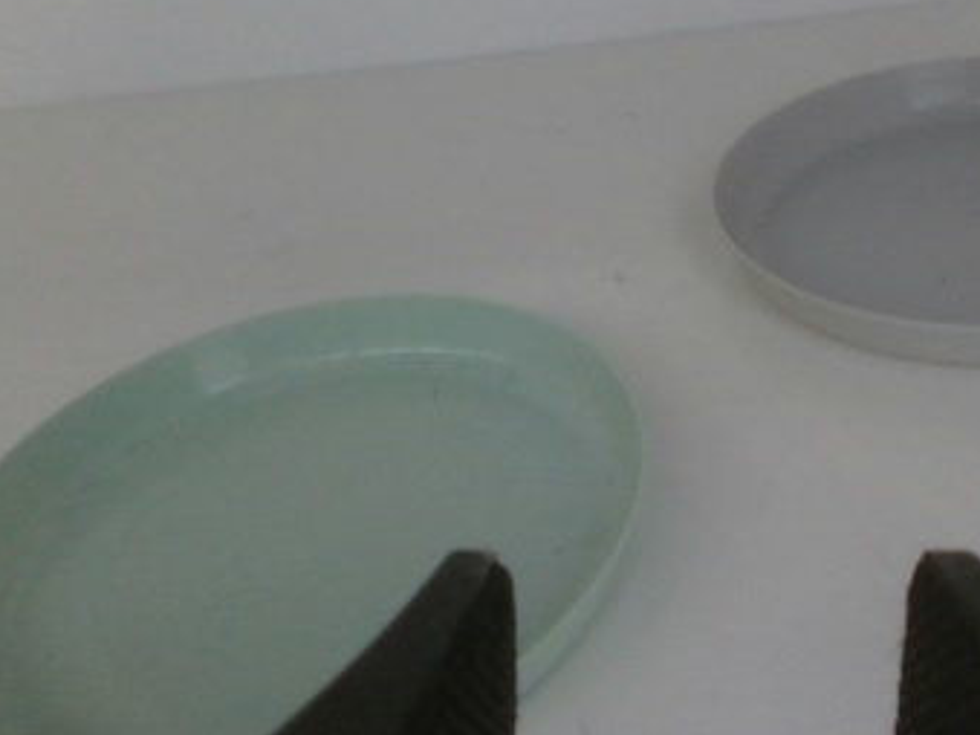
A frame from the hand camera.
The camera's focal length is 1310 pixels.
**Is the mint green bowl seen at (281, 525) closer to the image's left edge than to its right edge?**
Yes

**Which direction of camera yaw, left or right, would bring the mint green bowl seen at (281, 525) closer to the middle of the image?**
Left

